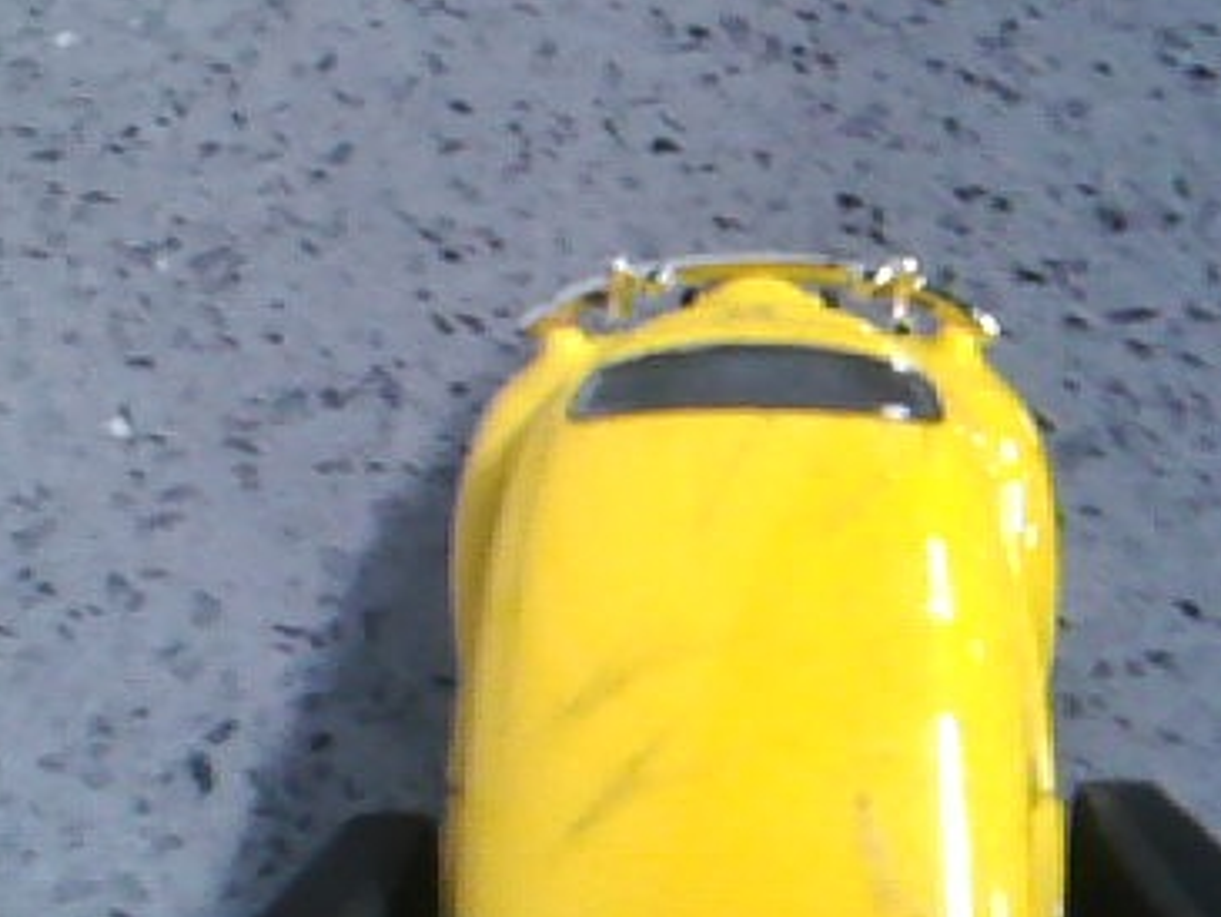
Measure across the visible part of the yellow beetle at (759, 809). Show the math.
True span ≈ 3.7 cm
Endpoints: (453, 809), (1058, 809)
Apparent span = 1058 − 453 = 605 px
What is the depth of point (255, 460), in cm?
15.7
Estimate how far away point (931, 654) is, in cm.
9.6
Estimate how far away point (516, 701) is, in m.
0.096
